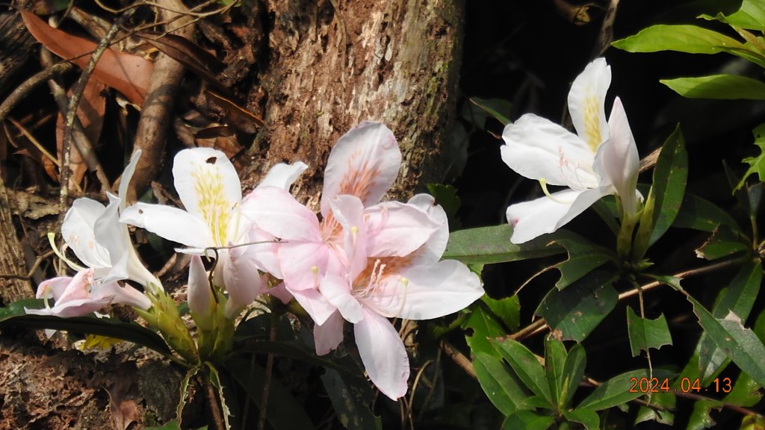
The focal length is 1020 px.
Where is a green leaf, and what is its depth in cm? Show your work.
Location: (678, 39)
Edge pixels: (612, 42), (742, 44)
Apparent span = √((742 - 612)² + (44 - 42)²) = 130 px
Real span ≈ 6.3 cm
Distance from the camera = focal length × real span / apparent span = 1020 × 6.3 / 130 = 49.4 cm
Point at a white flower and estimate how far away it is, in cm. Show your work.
Location: (573, 157)
Edge pixels: (521, 242), (609, 67)
Apparent span = √((609 - 521)² + (242 - 67)²) = 196 px
Real span ≈ 9.2 cm
Distance from the camera = focal length × real span / apparent span = 1020 × 9.2 / 196 = 47.9 cm
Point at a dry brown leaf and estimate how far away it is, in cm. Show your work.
Location: (107, 66)
Edge pixels: (20, 12), (147, 86)
Apparent span = √((147 - 20)² + (86 - 12)²) = 147 px
Real span ≈ 8.6 cm
Distance from the camera = focal length × real span / apparent span = 1020 × 8.6 / 147 = 59.7 cm
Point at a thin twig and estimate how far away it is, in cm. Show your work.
Location: (629, 294)
Edge pixels: (509, 337), (739, 257)
Apparent span = √((739 - 509)² + (337 - 257)²) = 244 px
Real span ≈ 12.3 cm
Distance from the camera = focal length × real span / apparent span = 1020 × 12.3 / 244 = 51.4 cm
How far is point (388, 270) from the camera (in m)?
0.444
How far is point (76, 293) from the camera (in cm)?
42.3
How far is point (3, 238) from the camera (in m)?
0.536
